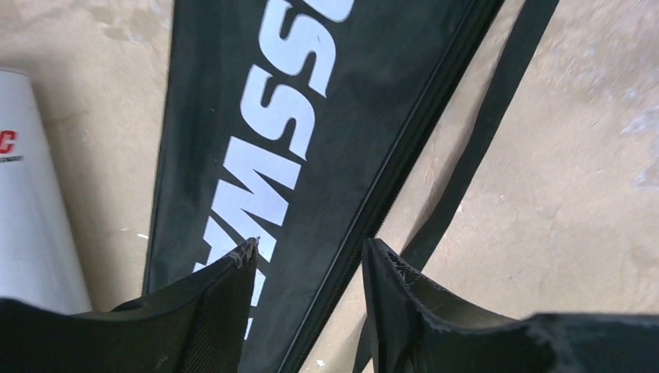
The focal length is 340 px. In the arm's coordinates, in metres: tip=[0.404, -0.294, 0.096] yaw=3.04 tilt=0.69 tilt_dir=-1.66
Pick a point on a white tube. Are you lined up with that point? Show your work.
White tube: at (42, 281)
Where the gripper would land, going straight down: (322, 213)
Error right in the image ≈ -0.158 m
Error up in the image ≈ -0.034 m
Image right, in the arm's axes = (cos(yaw), sin(yaw)) = (cos(3.04), sin(3.04)) = (-0.995, 0.101)
Image up, in the arm's axes = (-sin(yaw), cos(yaw)) = (-0.101, -0.995)
Move = error right × image right + error up × image up = -0.158 × (-0.995, 0.101) + (-0.034) × (-0.101, -0.995) = (0.161, 0.018) m
Goal = tip + move = (0.404, -0.294) + (0.161, 0.018) = (0.565, -0.276) m
Distance to move = √(0.161² + 0.018²) = 0.162 m
Lined up (within 0.02 m)? 0.162 ≥ 0.02, so no
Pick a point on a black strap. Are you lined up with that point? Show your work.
Black strap: at (490, 108)
Where the gripper would land, going straight down: (322, 213)
Error right in the image ≈ 0.107 m
Error up in the image ≈ 0.068 m
Image right, in the arm's axes = (cos(yaw), sin(yaw)) = (cos(3.04), sin(3.04)) = (-0.995, 0.101)
Image up, in the arm's axes = (-sin(yaw), cos(yaw)) = (-0.101, -0.995)
Move = error right × image right + error up × image up = 0.107 × (-0.995, 0.101) + 0.068 × (-0.101, -0.995) = (-0.113, -0.057) m
Goal = tip + move = (0.404, -0.294) + (-0.113, -0.057) = (0.291, -0.351) m
Distance to move = √((-0.113)² + (-0.057)²) = 0.127 m
Lined up (within 0.02 m)? 0.127 ≥ 0.02, so no
